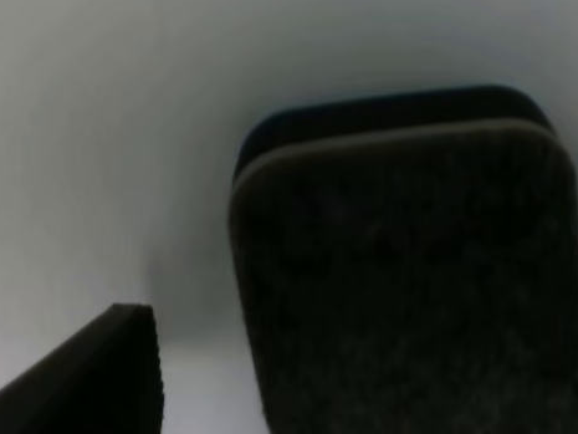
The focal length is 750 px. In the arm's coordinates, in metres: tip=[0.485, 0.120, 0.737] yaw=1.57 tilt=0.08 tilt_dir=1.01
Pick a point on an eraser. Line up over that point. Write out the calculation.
Eraser: at (410, 271)
Where the gripper would land: (398, 325)
Gap right in the image ≈ 0.001 m
Gap up in the image ≈ 0.016 m
Image right, in the arm's axes = (cos(yaw), sin(yaw)) = (cos(1.57), sin(1.57)) = (0.001, 1.000)
Image up, in the arm's axes = (-sin(yaw), cos(yaw)) = (-1.000, 0.001)
Move = gap right × image right + gap up × image up = 0.001 × (0.001, 1.000) + 0.016 × (-1.000, 0.001) = (-0.016, 0.001) m
New position = tip + move = (0.485, 0.120) + (-0.016, 0.001) = (0.469, 0.121) m
Length of the move = √((-0.016)² + 0.001²) = 0.016 m
Lined up to begin with (within 0.02 m)? 0.016 < 0.02, so yes
